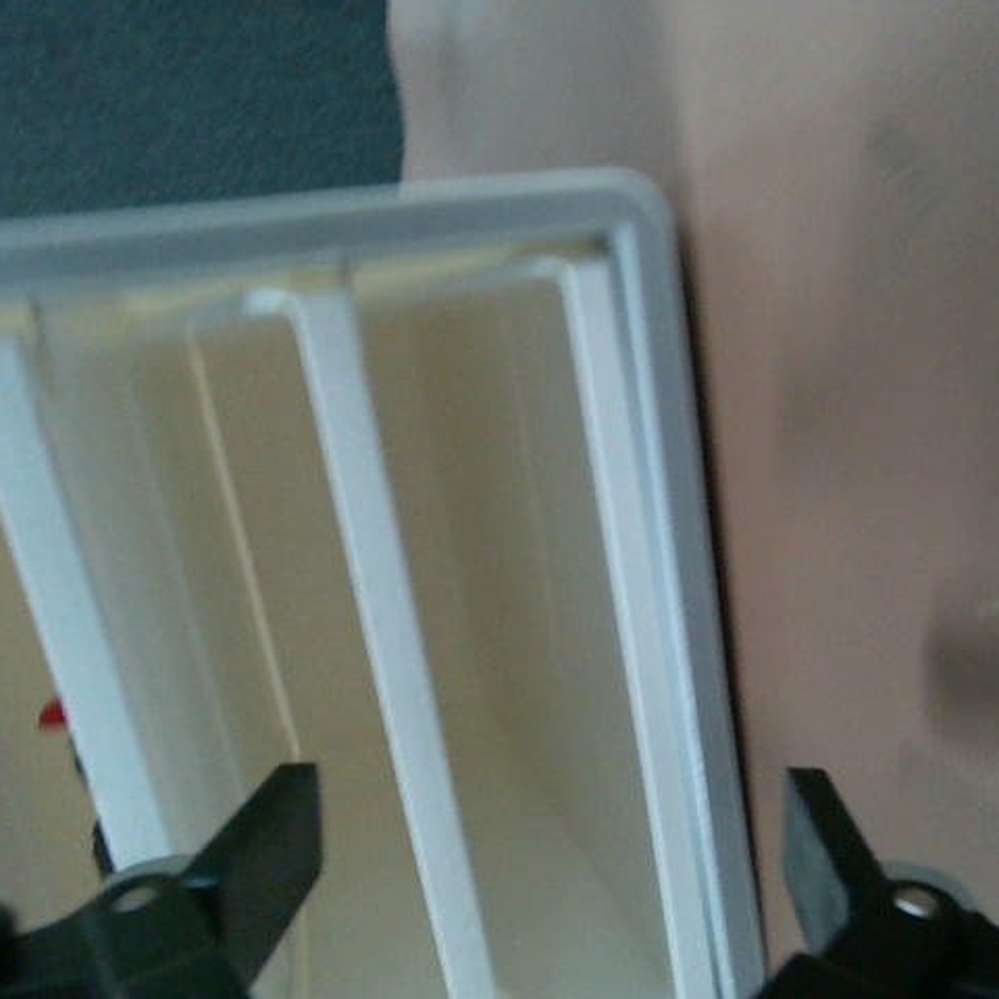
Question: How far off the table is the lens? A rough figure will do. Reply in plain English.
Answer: The camera is at 99 mm.

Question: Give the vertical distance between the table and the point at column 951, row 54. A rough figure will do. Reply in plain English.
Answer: Its height is 0 mm.

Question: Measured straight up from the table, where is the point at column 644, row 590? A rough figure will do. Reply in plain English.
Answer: It's 22 mm up.

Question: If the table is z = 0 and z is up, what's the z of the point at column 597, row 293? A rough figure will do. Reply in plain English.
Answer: Its height is 25 mm.

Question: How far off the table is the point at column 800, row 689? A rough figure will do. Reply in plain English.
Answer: It's 0 mm up.

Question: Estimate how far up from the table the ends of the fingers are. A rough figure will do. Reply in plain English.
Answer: The tips are 68 mm up.

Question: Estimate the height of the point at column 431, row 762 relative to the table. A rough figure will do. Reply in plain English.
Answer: It's 86 mm up.

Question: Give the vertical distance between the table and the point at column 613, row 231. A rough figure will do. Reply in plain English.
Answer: It's 19 mm up.

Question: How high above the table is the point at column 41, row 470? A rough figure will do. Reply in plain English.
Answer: Its height is 152 mm.

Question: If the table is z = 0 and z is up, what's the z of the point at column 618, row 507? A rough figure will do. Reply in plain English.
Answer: It's 26 mm up.

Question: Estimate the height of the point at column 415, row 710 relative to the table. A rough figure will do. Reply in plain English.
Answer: Its height is 88 mm.

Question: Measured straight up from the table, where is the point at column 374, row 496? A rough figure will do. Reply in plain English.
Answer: It's 87 mm up.

